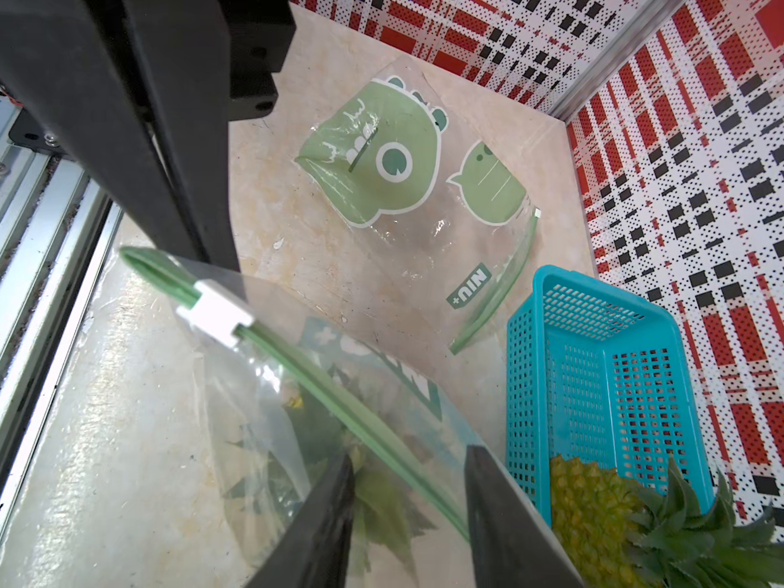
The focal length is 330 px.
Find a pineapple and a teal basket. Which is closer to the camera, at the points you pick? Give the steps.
Pineapple: at (636, 537), depth ≈ 27.3 cm
Teal basket: at (600, 395), depth ≈ 52.6 cm
Depths: 27.3 < 52.6
Answer: pineapple
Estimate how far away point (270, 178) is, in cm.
43.2
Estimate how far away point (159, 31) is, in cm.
7.8
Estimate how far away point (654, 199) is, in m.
0.573
